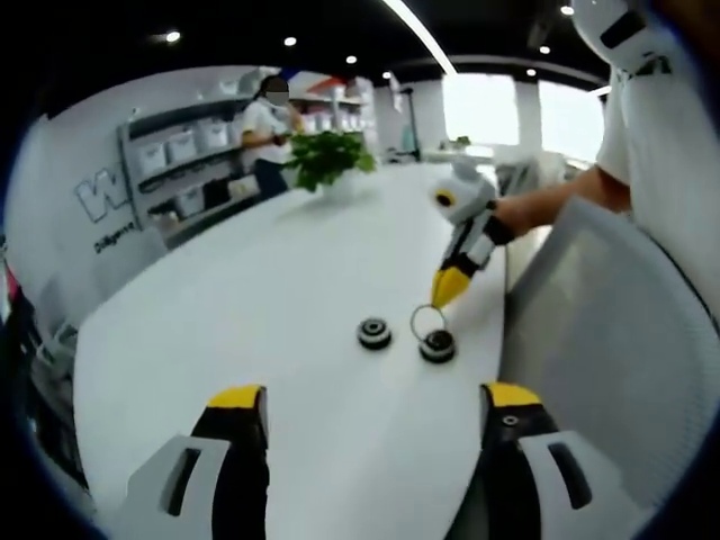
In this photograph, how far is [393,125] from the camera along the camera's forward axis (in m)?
4.41

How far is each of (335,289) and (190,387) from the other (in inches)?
11.34

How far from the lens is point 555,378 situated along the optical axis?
171mm

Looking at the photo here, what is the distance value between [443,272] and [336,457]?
0.23 m

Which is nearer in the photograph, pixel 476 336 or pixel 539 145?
pixel 476 336

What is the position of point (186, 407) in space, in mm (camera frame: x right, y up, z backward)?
(-240, -175, -212)

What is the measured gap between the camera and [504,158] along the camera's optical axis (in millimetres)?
3856

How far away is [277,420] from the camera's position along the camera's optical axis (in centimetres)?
21.0

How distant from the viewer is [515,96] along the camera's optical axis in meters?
3.04

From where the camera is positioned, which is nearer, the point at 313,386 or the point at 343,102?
the point at 313,386

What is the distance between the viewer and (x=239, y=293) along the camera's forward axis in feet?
1.43

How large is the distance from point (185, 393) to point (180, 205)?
7.231 ft

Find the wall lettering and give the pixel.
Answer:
(96, 194)

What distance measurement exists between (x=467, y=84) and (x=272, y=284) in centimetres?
539.8

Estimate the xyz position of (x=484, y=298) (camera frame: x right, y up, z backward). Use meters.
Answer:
(0.178, -0.035, -0.333)

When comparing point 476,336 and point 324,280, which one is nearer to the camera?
point 476,336

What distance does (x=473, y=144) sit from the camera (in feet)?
13.01

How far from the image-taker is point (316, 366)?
0.27 m
